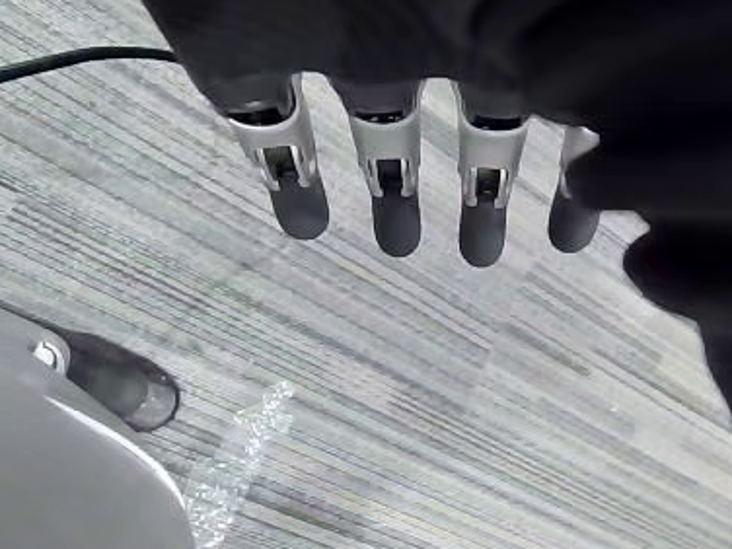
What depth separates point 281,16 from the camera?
0.089 m

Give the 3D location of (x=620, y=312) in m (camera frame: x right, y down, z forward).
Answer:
(0.327, 0.049, 0.717)

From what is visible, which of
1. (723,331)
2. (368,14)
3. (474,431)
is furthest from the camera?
(474,431)

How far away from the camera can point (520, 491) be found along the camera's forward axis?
2.205 ft

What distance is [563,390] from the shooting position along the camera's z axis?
27.20 inches

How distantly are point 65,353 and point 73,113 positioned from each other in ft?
0.665

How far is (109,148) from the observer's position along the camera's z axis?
56.2cm

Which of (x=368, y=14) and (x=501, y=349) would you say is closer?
(x=368, y=14)

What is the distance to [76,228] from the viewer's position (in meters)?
0.553

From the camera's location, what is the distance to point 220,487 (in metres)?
0.579

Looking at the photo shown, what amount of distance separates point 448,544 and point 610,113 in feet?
2.207

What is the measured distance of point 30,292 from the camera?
543mm

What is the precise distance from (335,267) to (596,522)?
0.468m

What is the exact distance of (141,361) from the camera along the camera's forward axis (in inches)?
22.14

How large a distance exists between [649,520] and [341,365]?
486 mm

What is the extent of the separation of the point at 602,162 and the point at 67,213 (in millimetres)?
562

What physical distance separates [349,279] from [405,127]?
0.474m

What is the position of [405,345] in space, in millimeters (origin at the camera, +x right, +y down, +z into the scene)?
(44, 77, 631)

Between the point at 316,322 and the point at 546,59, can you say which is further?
the point at 316,322

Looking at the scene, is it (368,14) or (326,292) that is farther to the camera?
(326,292)

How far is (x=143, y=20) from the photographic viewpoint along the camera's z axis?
56.9 cm

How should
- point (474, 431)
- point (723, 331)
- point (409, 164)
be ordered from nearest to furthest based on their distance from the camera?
point (723, 331) → point (409, 164) → point (474, 431)

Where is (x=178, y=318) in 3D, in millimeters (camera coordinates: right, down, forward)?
(-167, 41, 571)
